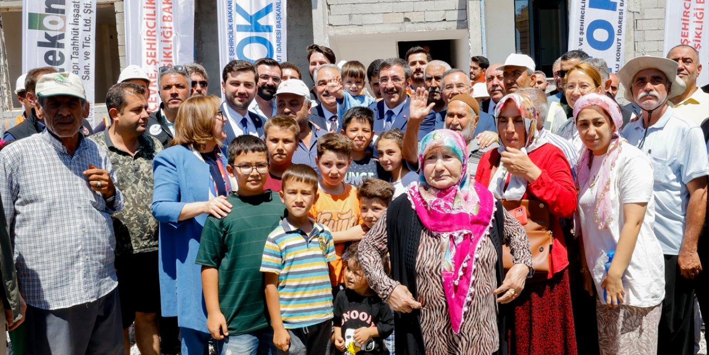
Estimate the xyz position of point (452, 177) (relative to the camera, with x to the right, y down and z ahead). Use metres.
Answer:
(0.49, 0.00, 3.21)

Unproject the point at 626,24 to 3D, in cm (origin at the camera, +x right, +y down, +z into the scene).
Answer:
(486, -273, 1134)

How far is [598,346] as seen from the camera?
3906 mm

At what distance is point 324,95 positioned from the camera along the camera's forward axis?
597 cm

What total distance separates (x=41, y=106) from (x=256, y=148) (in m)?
1.22

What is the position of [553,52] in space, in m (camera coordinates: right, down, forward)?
(4.02, -2.51, 12.82)

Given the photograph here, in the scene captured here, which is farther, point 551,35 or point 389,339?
point 551,35

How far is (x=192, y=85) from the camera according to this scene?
5.68 meters

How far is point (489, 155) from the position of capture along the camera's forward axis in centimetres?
385

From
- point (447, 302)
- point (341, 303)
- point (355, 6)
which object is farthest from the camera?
point (355, 6)

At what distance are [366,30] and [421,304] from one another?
8.93 metres

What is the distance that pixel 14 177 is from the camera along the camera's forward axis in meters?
3.43

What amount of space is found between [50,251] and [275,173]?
145 cm

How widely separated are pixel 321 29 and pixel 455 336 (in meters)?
9.01

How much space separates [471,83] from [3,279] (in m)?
6.32

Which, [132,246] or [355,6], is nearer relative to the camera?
[132,246]

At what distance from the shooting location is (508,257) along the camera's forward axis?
3.49 m

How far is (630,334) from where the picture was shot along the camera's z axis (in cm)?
359

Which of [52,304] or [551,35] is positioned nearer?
[52,304]

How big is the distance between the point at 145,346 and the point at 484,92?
193 inches

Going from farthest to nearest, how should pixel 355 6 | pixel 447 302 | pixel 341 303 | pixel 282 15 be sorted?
pixel 355 6 > pixel 282 15 > pixel 341 303 > pixel 447 302

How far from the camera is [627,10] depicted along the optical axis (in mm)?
11406

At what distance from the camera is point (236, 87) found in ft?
17.5
